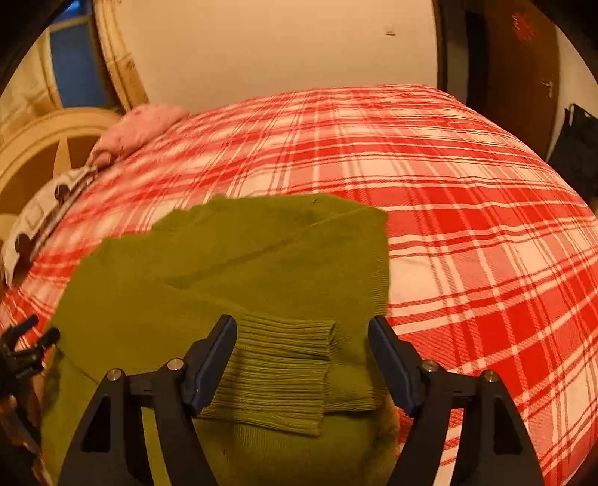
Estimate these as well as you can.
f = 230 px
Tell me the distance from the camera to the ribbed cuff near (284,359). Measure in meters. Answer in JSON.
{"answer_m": 0.128}

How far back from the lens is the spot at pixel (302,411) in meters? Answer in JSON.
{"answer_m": 0.105}

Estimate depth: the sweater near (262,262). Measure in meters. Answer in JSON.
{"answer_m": 0.186}

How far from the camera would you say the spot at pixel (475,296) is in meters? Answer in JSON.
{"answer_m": 0.145}

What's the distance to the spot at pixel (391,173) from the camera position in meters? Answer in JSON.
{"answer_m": 0.259}

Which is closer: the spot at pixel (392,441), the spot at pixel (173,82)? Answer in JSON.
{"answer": "spot at pixel (392,441)"}

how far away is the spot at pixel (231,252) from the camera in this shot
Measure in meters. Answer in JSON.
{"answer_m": 0.202}

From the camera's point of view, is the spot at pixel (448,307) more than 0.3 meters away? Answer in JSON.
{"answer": false}

